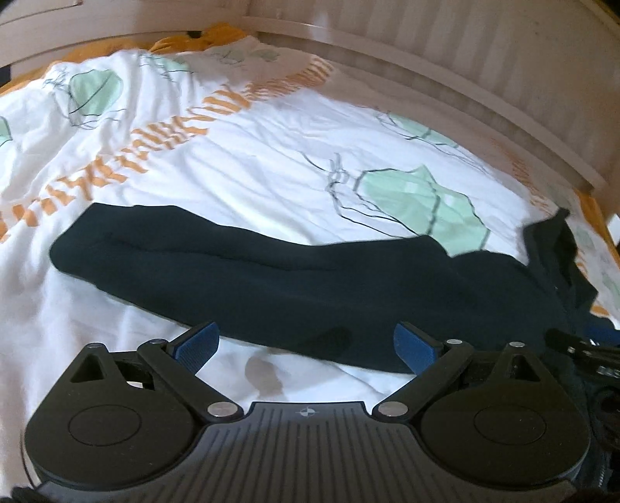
For my depth test, please say which of the spot at pixel (230, 100) and the bed at (233, 163) is the farther object. Reply in plain English.
For the spot at pixel (230, 100) versus the bed at (233, 163), the deeper object is the spot at pixel (230, 100).
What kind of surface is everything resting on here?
It's a white fabric cover with green leaf shapes and orange stripes.
What distance is the spot at pixel (381, 110) from the camera at in cm? Reply in plain English.
The photo places the spot at pixel (381, 110) at a depth of 76.4 centimeters.
If you stretched a string from the bed at (233, 163) straight to the spot at pixel (518, 247), how long would it be in cm? Reply in plain English.
The bed at (233, 163) and the spot at pixel (518, 247) are 46.4 centimeters apart.
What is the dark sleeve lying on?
The white patterned bedding
Find the distance between the spot at pixel (202, 356) and the camera. Report lengths in cm. Reply in plain English.
In this image, the depth of the spot at pixel (202, 356) is roughly 11.3 centimeters.
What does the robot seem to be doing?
Handling a dark garment, perhaps to fold it
